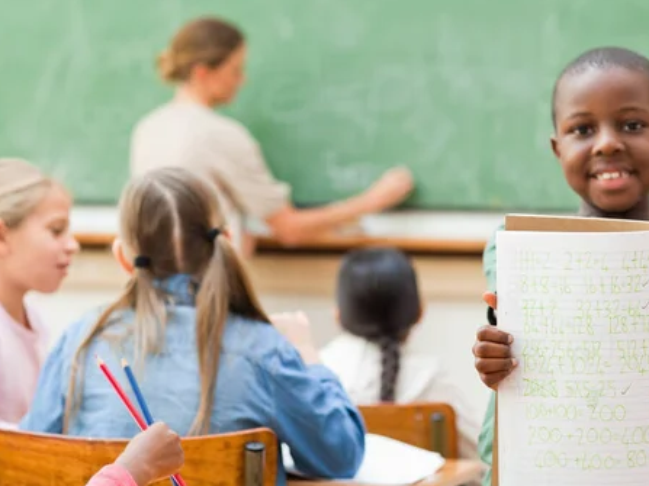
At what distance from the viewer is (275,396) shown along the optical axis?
3829mm

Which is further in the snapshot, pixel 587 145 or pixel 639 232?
pixel 587 145

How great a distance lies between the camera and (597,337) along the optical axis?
2313mm

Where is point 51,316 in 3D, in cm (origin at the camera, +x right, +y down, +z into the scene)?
(-98, 27, 796)

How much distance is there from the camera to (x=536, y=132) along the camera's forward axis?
6915 millimetres

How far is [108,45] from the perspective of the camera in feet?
25.2

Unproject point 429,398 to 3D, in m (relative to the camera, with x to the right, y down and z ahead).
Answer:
(0.24, 0.35, 5.00)

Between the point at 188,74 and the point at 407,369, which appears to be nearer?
the point at 407,369

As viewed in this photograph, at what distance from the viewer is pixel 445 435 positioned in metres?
4.35

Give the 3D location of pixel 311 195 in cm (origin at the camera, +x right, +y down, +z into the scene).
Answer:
(-4, -16, 738)

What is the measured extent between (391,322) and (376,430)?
711mm

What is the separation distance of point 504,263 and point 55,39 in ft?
18.4

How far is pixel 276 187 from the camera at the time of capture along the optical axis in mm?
7157

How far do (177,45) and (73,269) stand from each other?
1027mm

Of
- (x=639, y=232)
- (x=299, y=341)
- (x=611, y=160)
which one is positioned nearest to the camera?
(x=639, y=232)

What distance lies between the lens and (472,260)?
7023mm

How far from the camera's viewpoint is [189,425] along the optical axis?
12.4ft

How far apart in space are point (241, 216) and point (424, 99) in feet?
2.37

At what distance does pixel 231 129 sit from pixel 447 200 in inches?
28.8

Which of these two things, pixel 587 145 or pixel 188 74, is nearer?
pixel 587 145

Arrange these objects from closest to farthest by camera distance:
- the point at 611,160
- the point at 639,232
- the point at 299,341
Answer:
1. the point at 639,232
2. the point at 611,160
3. the point at 299,341

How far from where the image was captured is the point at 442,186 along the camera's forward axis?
7.11 metres

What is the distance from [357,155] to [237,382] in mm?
3498
